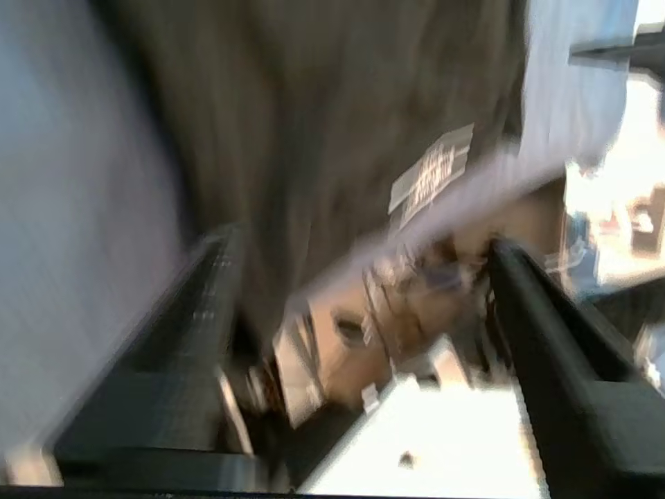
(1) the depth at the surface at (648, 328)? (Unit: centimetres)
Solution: About 53.0cm from the camera.
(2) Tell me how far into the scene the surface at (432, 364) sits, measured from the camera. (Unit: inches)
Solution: 20.3in.
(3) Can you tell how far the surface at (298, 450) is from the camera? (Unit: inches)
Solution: Estimated at 17.1in.
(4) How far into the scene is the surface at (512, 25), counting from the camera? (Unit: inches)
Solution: 17.9in, roughly.
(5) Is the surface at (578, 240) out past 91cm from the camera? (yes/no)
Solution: Yes.
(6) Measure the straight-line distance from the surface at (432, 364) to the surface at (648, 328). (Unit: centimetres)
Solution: approx 26.2cm
